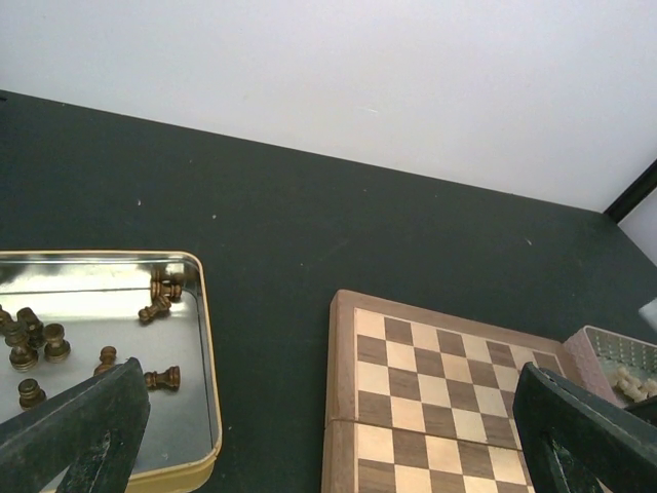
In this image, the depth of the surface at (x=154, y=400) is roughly 31.6 cm.
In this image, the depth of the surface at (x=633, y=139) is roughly 77.6 cm.
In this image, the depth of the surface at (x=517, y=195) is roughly 79.5 cm.
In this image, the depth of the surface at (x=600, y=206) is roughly 89.9 cm.
